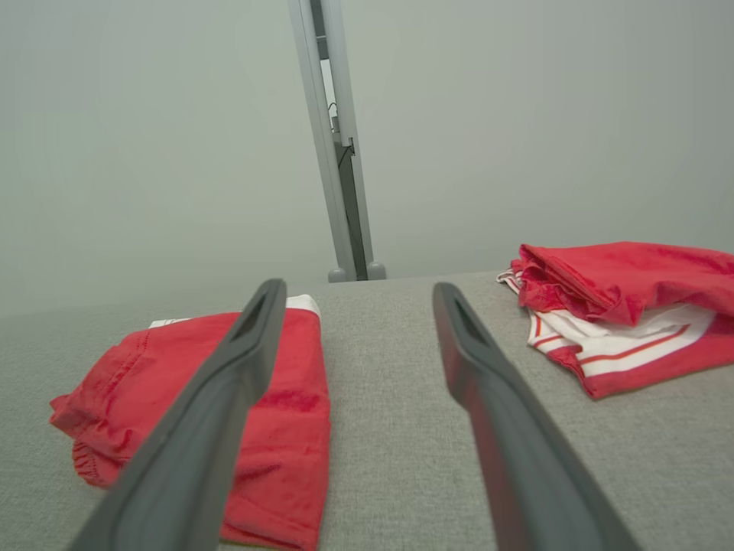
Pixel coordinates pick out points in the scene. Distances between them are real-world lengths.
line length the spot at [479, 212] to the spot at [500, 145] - 5.0 inches
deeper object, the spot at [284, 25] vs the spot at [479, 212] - the spot at [479, 212]
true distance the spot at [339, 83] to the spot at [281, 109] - 4.6 inches
